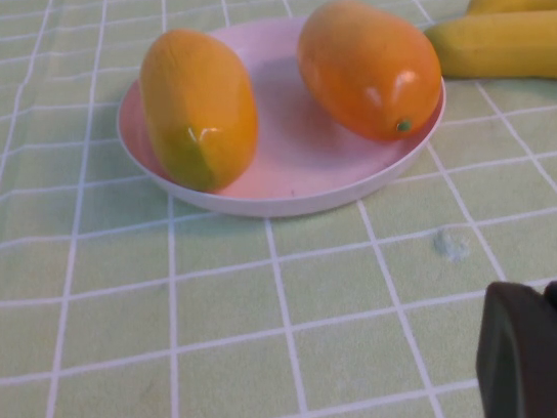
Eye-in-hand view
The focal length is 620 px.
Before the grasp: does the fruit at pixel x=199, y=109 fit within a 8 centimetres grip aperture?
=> Yes.
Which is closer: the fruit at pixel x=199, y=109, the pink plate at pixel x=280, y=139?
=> The fruit is in front.
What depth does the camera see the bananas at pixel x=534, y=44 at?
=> Looks like 37.9 centimetres.
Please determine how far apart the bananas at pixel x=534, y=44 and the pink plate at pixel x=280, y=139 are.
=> Approximately 16.5 centimetres.
